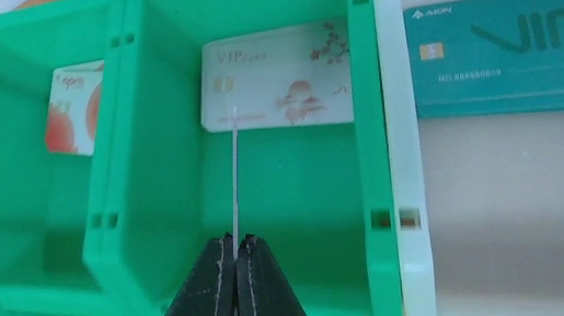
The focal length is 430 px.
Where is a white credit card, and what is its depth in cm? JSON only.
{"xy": [285, 77], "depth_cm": 24.9}
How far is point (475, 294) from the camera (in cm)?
19.6
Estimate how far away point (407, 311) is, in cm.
15.3
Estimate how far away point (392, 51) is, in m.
0.171
